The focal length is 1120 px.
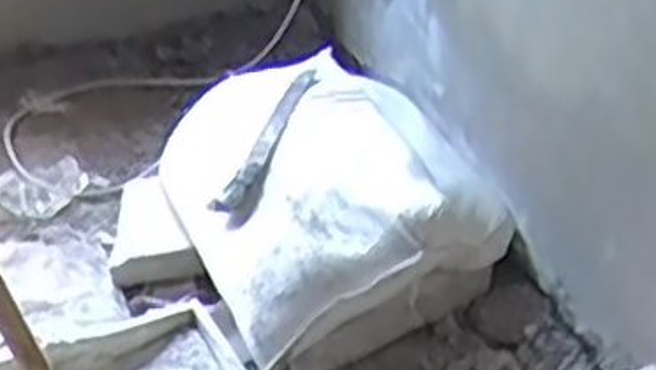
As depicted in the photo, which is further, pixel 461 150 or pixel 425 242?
pixel 461 150

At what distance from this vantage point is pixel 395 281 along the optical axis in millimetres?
1697

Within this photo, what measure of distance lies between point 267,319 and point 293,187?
240mm

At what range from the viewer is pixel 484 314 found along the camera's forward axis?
71.78 inches

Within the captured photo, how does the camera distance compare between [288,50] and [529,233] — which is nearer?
[529,233]

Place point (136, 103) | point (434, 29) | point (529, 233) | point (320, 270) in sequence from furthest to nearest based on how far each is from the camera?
1. point (136, 103)
2. point (434, 29)
3. point (529, 233)
4. point (320, 270)

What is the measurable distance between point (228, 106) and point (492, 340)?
630 mm

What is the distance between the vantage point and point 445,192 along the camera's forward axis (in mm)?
1759

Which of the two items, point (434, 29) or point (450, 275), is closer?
point (450, 275)

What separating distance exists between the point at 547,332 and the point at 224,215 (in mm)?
548

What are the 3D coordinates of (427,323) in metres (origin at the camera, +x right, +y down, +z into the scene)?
(0.158, 0.219, 1.767)

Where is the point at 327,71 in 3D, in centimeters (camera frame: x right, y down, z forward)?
(-0.1, -20.2, 200.3)

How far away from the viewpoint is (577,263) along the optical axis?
5.682ft

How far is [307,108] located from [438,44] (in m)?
0.295

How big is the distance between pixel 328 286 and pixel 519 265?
371 millimetres

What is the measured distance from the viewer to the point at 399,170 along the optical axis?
68.46 inches

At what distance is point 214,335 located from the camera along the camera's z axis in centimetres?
168.0

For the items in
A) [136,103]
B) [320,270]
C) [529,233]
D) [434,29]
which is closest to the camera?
[320,270]

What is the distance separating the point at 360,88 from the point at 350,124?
123 millimetres

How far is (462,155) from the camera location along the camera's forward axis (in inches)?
76.21

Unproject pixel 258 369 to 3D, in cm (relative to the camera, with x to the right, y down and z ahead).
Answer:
(-10.2, 27.0, 163.8)

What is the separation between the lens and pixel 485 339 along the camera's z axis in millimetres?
1802

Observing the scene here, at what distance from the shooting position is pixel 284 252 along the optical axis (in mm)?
1671
